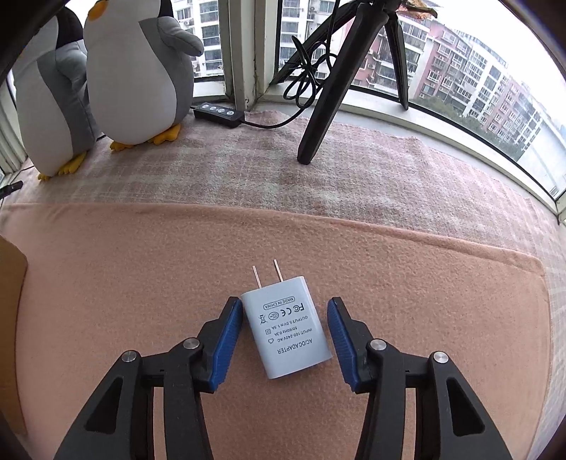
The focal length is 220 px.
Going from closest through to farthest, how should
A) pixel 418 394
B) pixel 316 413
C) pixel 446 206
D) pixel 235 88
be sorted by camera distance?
1. pixel 418 394
2. pixel 316 413
3. pixel 446 206
4. pixel 235 88

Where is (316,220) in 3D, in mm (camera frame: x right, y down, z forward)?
(23, -18, 157)

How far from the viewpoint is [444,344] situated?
0.117m

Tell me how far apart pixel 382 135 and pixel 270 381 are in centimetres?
27.0

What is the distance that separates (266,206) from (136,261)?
109mm

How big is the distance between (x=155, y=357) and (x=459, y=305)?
204 millimetres

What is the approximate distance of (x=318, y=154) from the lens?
0.638 feet

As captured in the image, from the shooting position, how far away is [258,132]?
206 millimetres

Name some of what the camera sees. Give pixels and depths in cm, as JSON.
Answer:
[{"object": "white charger", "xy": [288, 331], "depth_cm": 10.2}, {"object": "pink blanket", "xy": [142, 269], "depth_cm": 13.3}]

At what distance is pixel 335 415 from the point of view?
0.099m

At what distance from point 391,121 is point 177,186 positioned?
0.893 feet

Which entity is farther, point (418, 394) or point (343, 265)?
point (343, 265)

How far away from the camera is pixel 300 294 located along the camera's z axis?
0.362 feet

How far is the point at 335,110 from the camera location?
0.153 metres

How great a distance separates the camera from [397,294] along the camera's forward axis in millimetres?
135

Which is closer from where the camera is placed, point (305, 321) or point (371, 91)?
point (305, 321)

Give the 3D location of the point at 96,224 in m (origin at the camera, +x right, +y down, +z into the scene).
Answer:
(-0.175, -0.020, 0.147)

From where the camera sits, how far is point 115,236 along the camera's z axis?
143 mm
